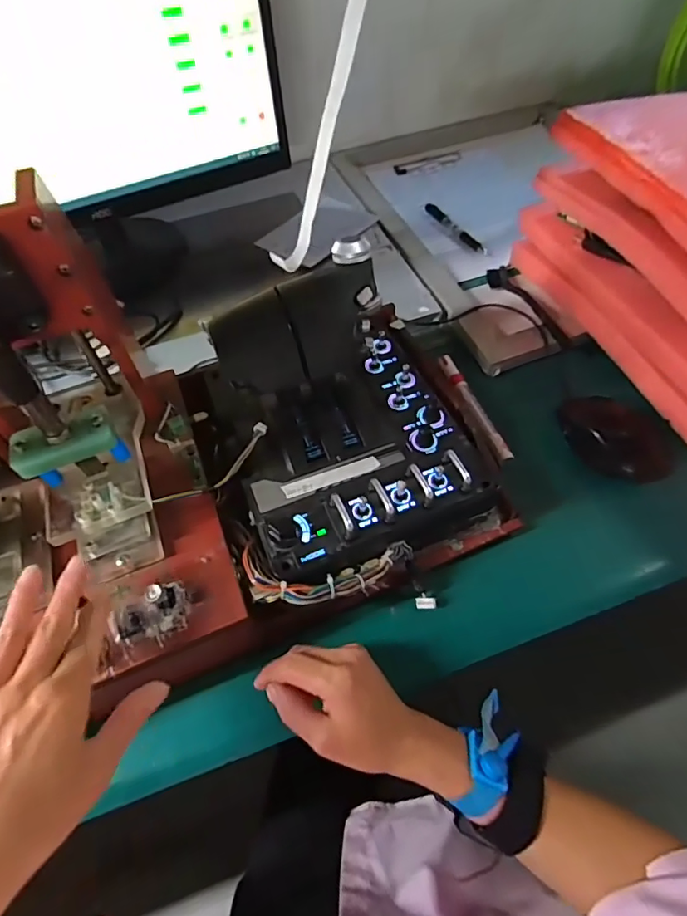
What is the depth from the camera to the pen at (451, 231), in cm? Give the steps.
Opposite edges: (425, 205), (483, 254)
Physical span parallel to the image plane ≈ 10.5 cm
Span in the image = √((483 - 425)² + (254 - 205)²) = 76 px
Focal length ≈ 490 px
Depth = focal length × physical span / span in the image = 490 × 10.5 / 76 = 67.7 cm
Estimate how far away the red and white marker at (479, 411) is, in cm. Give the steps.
Opposite edges: (440, 357), (507, 461)
Physical span parallel to the image plane ≈ 12.4 cm
Span in the image = √((507 - 440)² + (461 - 357)²) = 124 px
Depth = focal length × physical span / span in the image = 490 × 12.4 / 124 = 49.0 cm
